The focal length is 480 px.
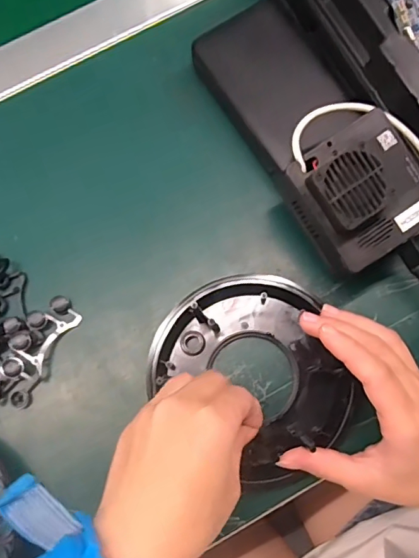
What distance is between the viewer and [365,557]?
39.4cm

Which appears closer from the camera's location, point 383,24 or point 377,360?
point 377,360

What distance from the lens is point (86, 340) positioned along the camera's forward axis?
0.331 metres

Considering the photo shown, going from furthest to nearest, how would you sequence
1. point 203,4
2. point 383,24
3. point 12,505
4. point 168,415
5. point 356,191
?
point 203,4 > point 383,24 > point 356,191 > point 168,415 > point 12,505

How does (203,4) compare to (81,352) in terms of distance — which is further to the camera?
(203,4)

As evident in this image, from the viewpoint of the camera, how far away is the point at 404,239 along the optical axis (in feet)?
0.935

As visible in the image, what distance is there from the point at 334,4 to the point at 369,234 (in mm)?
164

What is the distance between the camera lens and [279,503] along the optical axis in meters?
0.292

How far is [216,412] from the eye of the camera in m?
0.230

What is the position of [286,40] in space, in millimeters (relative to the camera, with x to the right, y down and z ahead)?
(53, -163, 344)

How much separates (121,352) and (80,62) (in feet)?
0.737

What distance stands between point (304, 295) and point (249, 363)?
0.058 metres

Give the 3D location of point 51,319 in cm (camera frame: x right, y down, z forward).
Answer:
(-10.6, 2.8, 33.0)

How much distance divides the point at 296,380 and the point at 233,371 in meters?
0.043

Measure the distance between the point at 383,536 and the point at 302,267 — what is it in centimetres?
26.3

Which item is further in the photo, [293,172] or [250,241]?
[250,241]

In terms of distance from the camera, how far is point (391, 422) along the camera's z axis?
24.5 centimetres

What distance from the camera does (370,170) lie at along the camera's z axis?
0.273 meters

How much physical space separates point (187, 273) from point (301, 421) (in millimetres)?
128

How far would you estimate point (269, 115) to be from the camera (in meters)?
0.331

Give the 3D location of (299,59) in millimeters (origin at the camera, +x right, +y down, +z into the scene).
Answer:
(62, -149, 339)

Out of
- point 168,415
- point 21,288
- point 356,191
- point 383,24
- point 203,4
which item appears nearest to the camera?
point 168,415

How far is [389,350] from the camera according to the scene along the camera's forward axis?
0.858 ft
